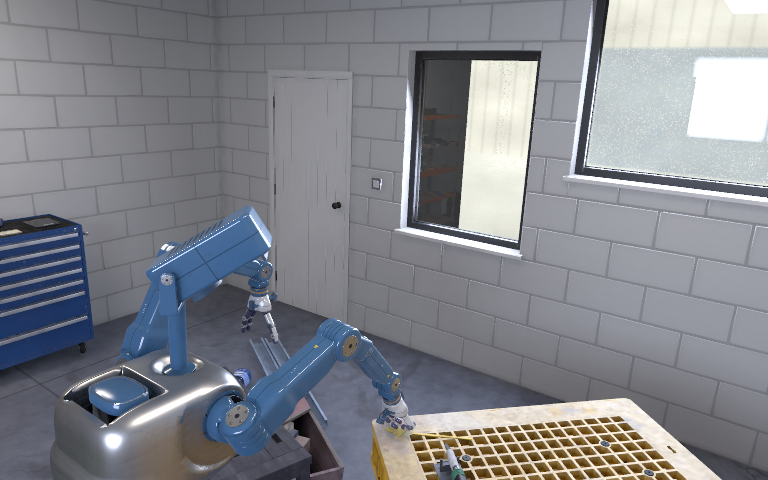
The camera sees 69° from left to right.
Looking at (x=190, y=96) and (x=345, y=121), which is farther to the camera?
(x=190, y=96)

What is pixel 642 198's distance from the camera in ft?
10.300

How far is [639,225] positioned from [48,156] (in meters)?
3.964

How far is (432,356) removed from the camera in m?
4.203

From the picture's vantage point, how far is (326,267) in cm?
468.2

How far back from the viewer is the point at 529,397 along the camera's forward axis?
12.122 ft

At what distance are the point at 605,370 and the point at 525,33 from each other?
83.67 inches

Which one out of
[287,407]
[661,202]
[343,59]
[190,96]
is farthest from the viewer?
[190,96]

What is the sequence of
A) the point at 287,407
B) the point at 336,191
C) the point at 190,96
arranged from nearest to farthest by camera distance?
the point at 287,407, the point at 336,191, the point at 190,96

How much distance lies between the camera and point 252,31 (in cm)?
464.0

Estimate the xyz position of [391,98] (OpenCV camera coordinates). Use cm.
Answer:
(5.4, -101.4, 397.6)

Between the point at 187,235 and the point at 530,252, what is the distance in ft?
10.158

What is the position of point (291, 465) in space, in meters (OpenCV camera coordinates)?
(-0.380, 0.926, 2.279)

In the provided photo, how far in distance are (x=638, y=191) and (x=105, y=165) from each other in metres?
3.796

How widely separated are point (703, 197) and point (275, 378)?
100.91 inches

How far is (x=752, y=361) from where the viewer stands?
2982 mm

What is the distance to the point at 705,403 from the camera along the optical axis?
10.369 ft

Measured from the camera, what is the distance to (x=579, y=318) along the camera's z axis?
3492mm

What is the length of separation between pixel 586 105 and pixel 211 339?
3.169m

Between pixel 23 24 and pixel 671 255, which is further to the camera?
pixel 23 24

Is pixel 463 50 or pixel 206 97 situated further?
pixel 206 97

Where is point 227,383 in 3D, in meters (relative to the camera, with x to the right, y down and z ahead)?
(-0.383, 0.352, 1.360)

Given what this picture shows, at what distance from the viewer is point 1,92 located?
3.649 m
